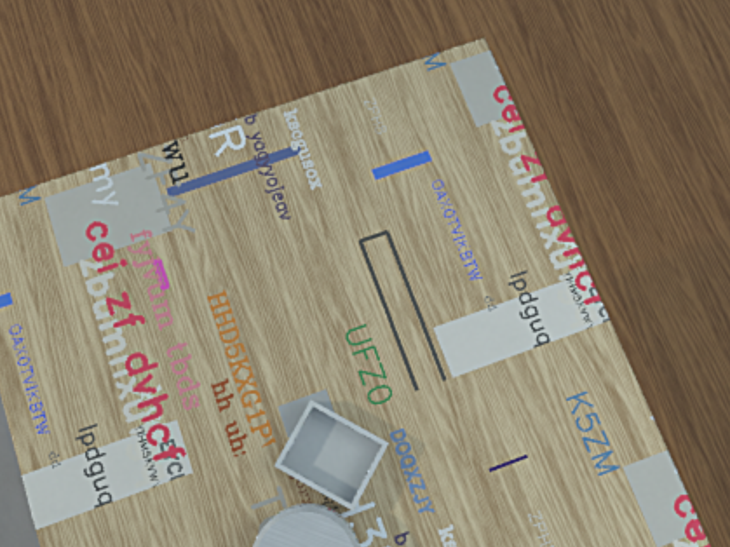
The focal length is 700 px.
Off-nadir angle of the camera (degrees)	14
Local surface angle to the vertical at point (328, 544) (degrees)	90
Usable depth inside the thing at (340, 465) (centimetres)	1.7
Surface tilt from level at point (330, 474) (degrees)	1
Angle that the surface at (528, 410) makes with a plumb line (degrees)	90
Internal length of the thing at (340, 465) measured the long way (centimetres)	6.4
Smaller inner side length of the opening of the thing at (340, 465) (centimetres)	5.2
